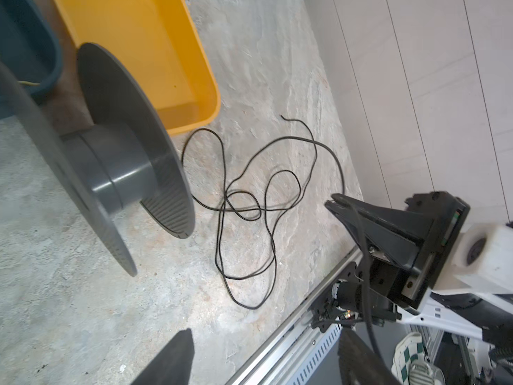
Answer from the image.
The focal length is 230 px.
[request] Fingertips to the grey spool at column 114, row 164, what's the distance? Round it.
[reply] Approx. 20 centimeters.
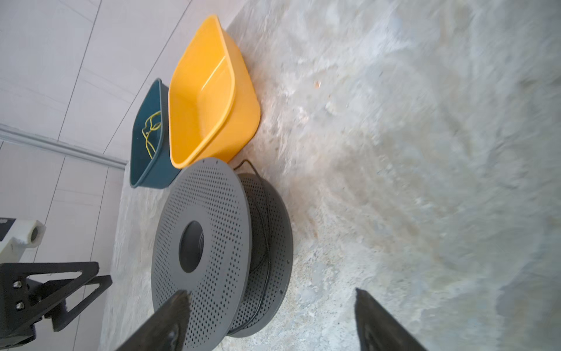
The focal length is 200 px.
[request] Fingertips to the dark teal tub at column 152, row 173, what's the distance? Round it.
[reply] Approx. 40 centimeters.
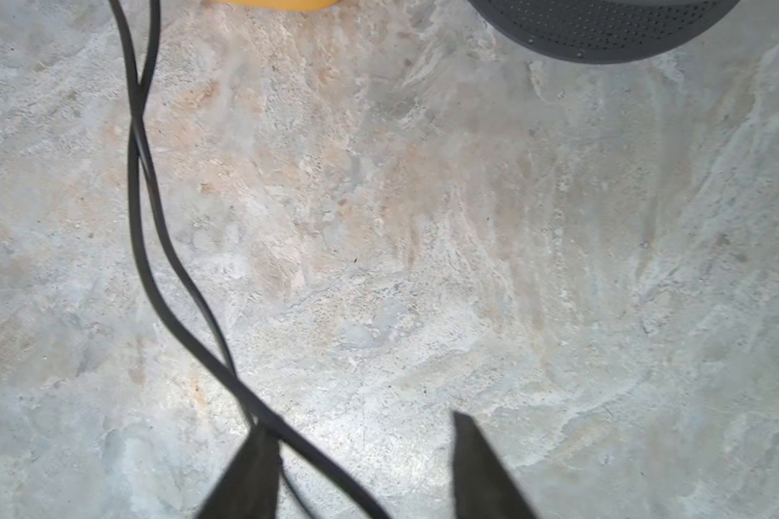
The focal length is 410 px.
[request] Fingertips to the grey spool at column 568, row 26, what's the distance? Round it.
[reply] Approx. 26 centimeters.
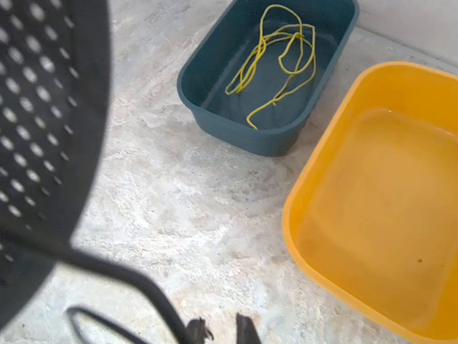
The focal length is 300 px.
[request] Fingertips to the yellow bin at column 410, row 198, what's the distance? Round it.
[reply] Approx. 30 centimeters.
